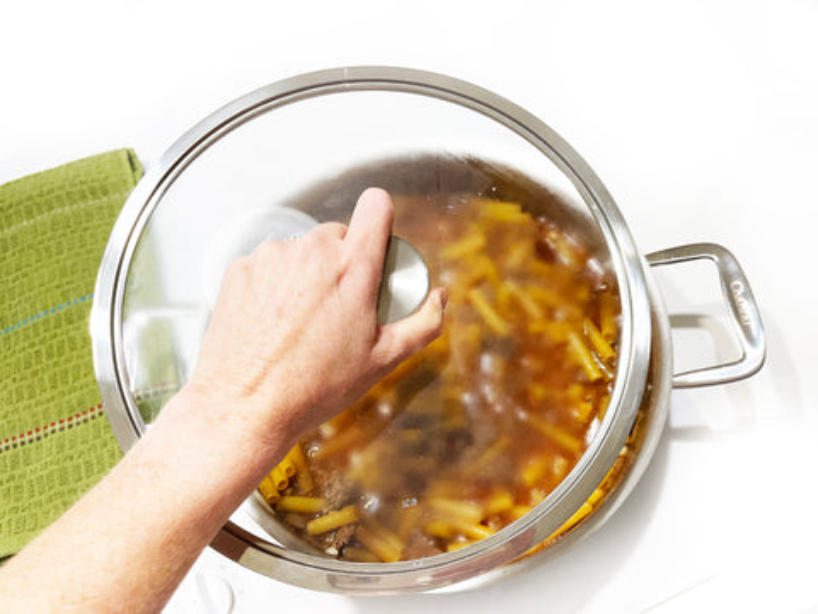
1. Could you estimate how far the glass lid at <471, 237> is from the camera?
It's about 0.587m away.
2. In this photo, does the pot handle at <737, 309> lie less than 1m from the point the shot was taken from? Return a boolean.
True
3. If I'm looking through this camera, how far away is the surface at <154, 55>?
The depth is 0.763m.
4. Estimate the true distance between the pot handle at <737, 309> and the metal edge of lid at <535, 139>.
They're about 0.136m apart.
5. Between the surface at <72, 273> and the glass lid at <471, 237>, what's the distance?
About 0.248m apart.
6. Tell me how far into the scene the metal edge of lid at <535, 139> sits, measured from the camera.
The depth is 0.591m.
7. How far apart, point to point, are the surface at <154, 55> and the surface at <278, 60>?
Around 0.080m, point to point.
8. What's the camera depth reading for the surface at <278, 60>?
Around 0.757m.
